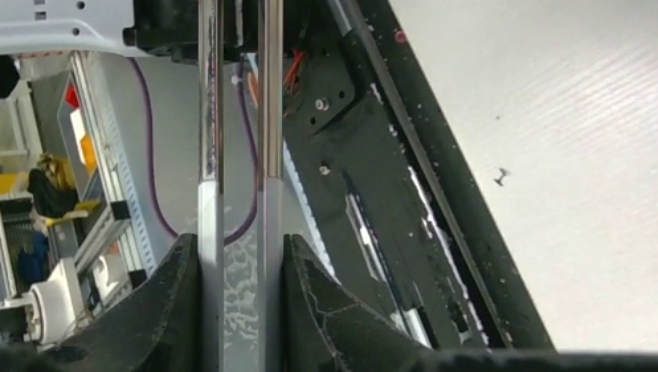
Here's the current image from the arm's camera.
Depth to the spot at <325, 335>, please. Use inches. A rough figure will do. Answer in a sentence.
Answer: Judging by eye, the spot at <325, 335> is 3 inches from the camera.
Determine whether the spot at <11, 310> is positioned farther from the camera than the spot at <154, 134>. Write 1 for yes and 0 for no.
Answer: 1
Distance of the spot at <653, 142> from camera < 30 inches? Write 1 for yes and 0 for no.
Answer: 1
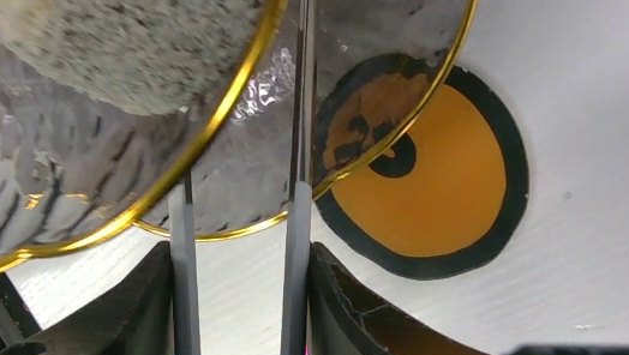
Depth to the spot at <246, 264>, please. Use inches. A rough figure will do. Answer in a sentence.
Answer: Judging by eye, the spot at <246, 264> is 9 inches from the camera.
Determine whether the spot at <513, 136> is positioned farther from the camera than the spot at <273, 317>. Write 1 for yes and 0 for no.
Answer: 0
Distance of the spot at <537, 140> from camera < 19 inches? Write 1 for yes and 0 for no.
Answer: 1
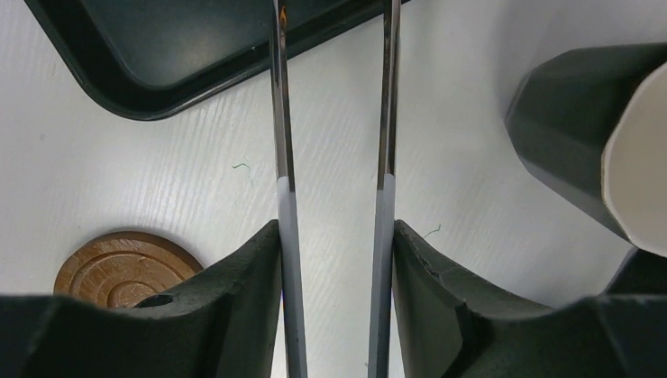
Depth to the spot at <192, 35>, please. Use inches. A rough figure will do. Answer in a sentence.
Answer: Judging by eye, the spot at <192, 35> is 9 inches from the camera.
Determine whether the spot at <165, 253> is positioned farther from the camera than the spot at <286, 277>. Write 1 for yes and 0 for no.
Answer: 1
Distance of the spot at <427, 304> from camera < 2.3 inches? Write 1 for yes and 0 for no.
Answer: 0
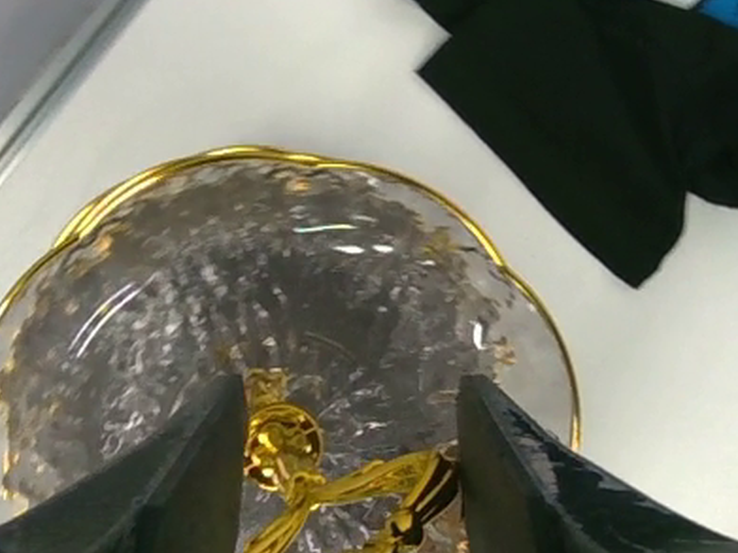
Depth to the spot at <704, 53>, please. Use inches. A rough figure will do. Answer in a sentence.
Answer: Judging by eye, the spot at <704, 53> is 17 inches from the camera.
Distance of the spot at <714, 425> from camera < 30 inches? Write 1 for yes and 0 for no.
Answer: 1
